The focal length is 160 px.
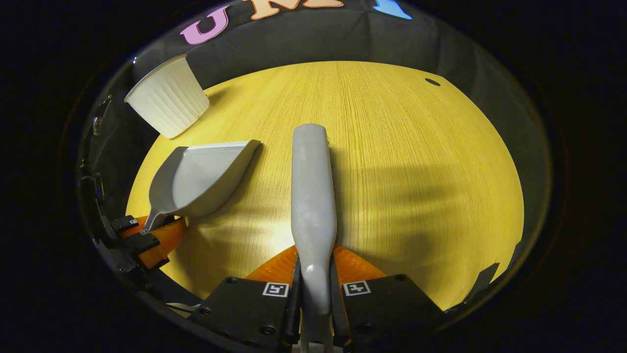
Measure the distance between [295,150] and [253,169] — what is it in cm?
8.1

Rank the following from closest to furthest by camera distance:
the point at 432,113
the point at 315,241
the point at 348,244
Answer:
the point at 315,241, the point at 348,244, the point at 432,113

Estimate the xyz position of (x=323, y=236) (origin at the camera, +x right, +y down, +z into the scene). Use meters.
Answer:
(0.006, 0.043, 0.101)

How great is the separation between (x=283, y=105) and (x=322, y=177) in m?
0.21

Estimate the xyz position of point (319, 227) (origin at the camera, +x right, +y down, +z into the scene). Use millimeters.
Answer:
(3, 37, 103)

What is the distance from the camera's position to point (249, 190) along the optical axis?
0.17 m

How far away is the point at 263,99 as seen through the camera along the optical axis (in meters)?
0.27

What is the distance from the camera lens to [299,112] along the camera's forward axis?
0.759 feet

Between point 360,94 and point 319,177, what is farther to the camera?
point 360,94

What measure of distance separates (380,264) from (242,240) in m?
0.15

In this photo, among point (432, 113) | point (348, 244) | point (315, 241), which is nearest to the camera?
point (315, 241)

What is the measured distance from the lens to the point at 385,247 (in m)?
0.13

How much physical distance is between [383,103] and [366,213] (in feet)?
0.70

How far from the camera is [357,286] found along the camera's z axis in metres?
0.06

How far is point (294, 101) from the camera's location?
9.74 inches

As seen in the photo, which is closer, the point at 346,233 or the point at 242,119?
the point at 346,233

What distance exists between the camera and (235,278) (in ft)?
0.22

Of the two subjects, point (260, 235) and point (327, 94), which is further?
point (327, 94)

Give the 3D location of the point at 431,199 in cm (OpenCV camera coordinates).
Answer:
(13.7, 2.6, 14.5)

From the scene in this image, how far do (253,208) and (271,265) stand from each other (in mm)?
86

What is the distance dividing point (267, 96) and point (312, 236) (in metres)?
0.31

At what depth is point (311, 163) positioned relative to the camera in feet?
0.41

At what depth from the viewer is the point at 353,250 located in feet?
0.44
